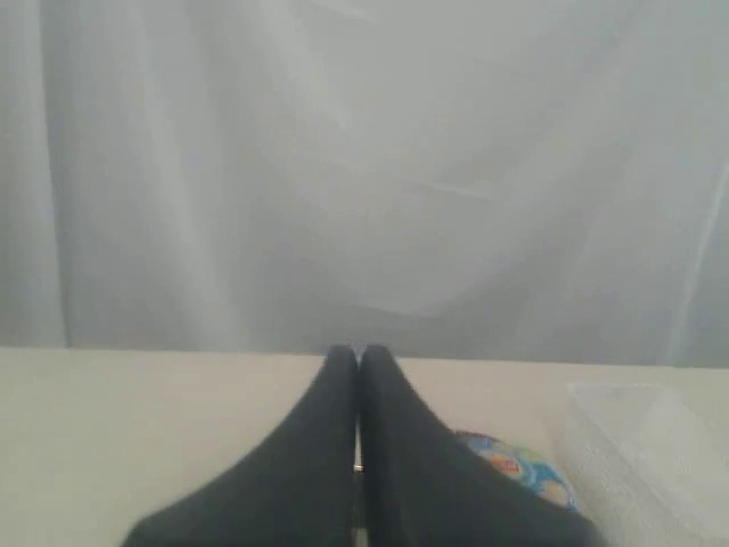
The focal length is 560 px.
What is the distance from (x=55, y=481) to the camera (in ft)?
1.681

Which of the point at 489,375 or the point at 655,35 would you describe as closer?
the point at 489,375

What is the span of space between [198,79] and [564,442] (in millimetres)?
679

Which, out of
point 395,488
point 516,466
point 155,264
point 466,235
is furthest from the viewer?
point 466,235

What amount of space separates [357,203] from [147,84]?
36.7 cm

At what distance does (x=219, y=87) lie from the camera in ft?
2.706

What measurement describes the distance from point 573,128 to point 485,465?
1.017 metres

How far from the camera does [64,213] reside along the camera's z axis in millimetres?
831

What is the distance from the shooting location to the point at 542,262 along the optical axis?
1078 millimetres

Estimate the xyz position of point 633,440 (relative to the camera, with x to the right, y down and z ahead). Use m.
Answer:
(0.307, 0.218, 0.642)

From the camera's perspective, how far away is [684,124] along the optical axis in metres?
1.032

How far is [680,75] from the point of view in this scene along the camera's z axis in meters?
0.999

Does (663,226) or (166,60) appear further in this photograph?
(663,226)

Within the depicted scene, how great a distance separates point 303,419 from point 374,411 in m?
0.011

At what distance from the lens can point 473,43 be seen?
901mm

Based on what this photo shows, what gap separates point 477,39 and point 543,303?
52.4 cm

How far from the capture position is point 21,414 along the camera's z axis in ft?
1.928

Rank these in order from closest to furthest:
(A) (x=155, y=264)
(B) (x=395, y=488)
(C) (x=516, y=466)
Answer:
1. (B) (x=395, y=488)
2. (C) (x=516, y=466)
3. (A) (x=155, y=264)

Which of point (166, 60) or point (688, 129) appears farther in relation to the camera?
point (688, 129)

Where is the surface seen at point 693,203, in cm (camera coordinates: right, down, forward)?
(63.8, -8.7, 109.4)

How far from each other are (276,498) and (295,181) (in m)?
0.867

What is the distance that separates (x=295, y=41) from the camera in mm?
832

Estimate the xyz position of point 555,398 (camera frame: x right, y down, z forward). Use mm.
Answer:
(262, 204, 768)
